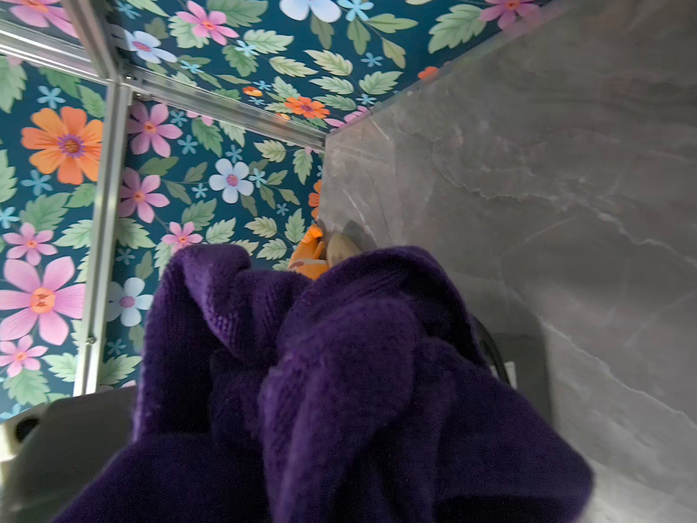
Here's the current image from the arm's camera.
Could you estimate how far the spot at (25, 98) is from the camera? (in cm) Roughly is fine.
45 cm.

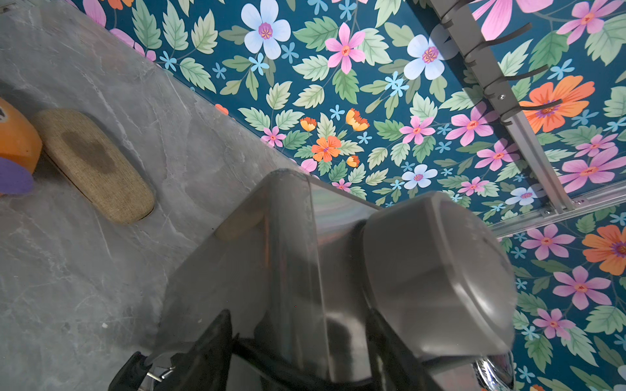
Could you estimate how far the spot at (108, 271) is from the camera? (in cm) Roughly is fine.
26 cm.

